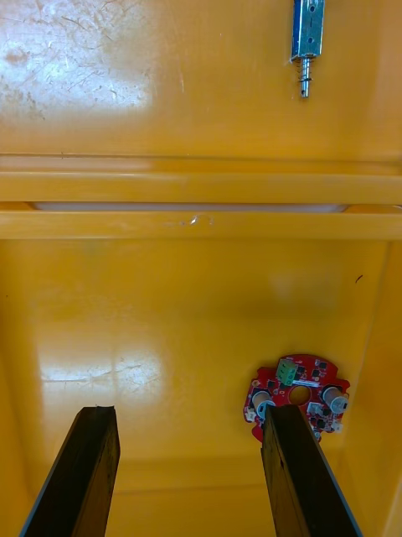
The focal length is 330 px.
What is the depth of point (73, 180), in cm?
15.8
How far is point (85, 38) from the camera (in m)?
0.192
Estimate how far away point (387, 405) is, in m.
0.263
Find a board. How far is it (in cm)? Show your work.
Pixel: (296, 393)
Endpoints: (246, 398), (347, 397)
Apparent span = sqrt((347 - 246)^2 + (398 - 397)^2) = 101 px
Real span: about 8.6 cm
Depth = focal length * real span / apparent span = 330 * 8.6 / 101 = 28.1 cm
